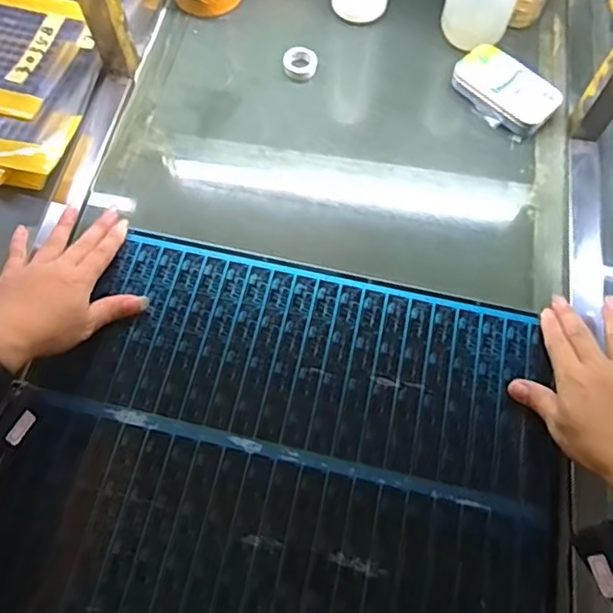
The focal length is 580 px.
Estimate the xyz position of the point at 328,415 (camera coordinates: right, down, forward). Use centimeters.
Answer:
(1.9, 9.1, 49.1)

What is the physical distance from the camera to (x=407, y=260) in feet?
1.776

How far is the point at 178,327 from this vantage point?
514 millimetres

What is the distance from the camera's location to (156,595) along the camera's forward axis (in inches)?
17.28

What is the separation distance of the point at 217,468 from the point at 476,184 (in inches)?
14.60

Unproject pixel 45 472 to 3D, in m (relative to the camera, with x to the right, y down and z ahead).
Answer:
(-0.210, 0.132, 0.473)

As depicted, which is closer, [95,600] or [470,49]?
[95,600]

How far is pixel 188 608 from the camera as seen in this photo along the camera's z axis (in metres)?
0.437

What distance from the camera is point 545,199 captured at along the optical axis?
58.0cm

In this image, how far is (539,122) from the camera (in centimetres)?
58.6

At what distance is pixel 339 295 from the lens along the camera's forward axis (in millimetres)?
531

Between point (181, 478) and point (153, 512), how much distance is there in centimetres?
3.2

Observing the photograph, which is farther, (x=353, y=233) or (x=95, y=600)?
(x=353, y=233)

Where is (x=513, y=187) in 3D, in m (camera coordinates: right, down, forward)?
(0.211, -0.122, 0.584)

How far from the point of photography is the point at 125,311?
50.7 centimetres

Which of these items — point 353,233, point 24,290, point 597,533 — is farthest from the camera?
point 353,233

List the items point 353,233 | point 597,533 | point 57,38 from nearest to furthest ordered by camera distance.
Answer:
point 597,533 → point 353,233 → point 57,38

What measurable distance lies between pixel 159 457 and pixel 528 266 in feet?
1.225

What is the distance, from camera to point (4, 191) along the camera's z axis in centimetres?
56.2

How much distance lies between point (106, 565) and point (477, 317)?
0.366m

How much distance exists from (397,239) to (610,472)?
262 millimetres

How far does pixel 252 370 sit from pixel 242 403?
0.097ft

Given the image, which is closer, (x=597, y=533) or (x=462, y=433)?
(x=597, y=533)
